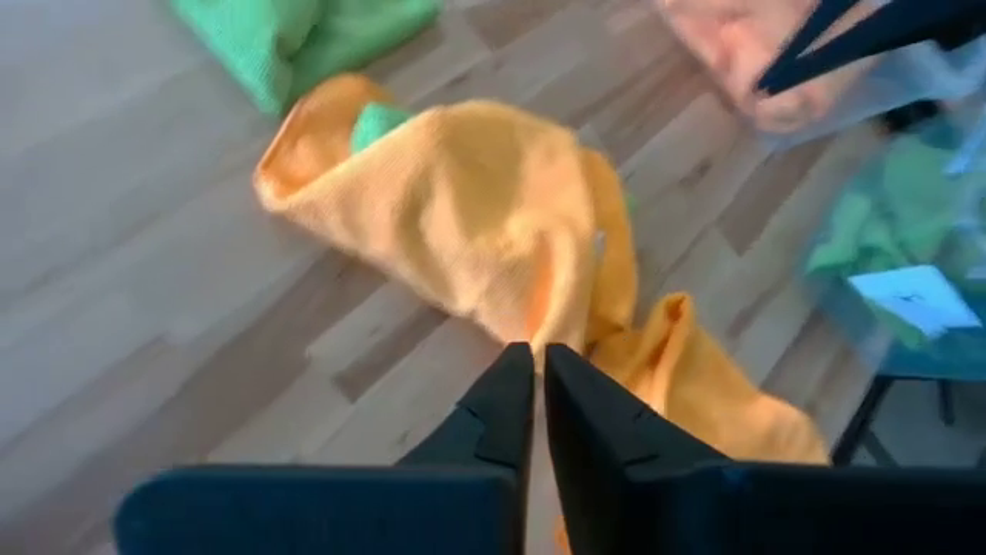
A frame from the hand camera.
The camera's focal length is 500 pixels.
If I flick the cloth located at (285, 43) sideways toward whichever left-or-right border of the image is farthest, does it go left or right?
right

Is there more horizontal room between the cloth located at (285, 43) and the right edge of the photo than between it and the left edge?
yes

